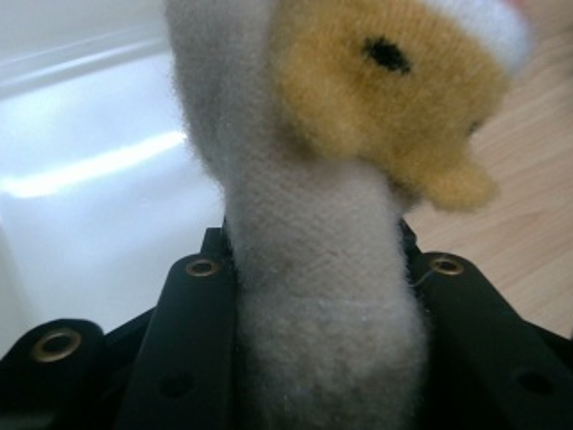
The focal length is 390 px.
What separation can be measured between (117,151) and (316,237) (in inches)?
9.21

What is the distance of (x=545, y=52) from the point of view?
38.1cm

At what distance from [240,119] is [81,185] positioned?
8.81 inches

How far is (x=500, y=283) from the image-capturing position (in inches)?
12.42

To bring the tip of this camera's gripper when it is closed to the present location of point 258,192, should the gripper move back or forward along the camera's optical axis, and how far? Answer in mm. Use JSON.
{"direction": "back", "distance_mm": 41}

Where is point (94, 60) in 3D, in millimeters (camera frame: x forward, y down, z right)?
(271, -111, -137)

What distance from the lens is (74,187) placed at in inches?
9.92

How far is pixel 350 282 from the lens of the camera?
0.068 meters

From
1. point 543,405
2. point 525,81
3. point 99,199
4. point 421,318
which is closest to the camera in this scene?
point 543,405

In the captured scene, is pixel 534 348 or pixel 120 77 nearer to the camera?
pixel 534 348

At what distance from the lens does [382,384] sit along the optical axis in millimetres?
65

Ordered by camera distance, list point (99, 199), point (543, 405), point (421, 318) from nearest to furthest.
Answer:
point (543, 405) → point (421, 318) → point (99, 199)

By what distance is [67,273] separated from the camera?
24.1cm

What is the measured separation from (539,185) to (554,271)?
0.075 m

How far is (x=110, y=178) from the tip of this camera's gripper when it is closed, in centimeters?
19.4

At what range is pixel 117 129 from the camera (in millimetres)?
265

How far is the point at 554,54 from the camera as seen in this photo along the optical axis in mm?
383

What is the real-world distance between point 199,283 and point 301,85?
0.041 metres

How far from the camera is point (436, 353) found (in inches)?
2.67

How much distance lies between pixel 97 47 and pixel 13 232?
14.1 cm

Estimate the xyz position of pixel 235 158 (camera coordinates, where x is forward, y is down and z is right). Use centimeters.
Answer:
(7.2, -1.1, -1.0)

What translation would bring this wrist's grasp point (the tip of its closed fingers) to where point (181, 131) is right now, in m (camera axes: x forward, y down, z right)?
(0.164, -0.062, -0.081)

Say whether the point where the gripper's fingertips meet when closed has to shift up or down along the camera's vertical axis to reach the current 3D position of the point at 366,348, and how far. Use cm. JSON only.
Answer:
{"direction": "down", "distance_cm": 2.0}

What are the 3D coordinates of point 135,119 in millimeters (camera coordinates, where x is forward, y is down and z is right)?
(270, -67, -107)

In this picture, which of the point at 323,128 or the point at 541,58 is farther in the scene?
the point at 541,58

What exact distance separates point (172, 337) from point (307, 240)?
0.089 ft
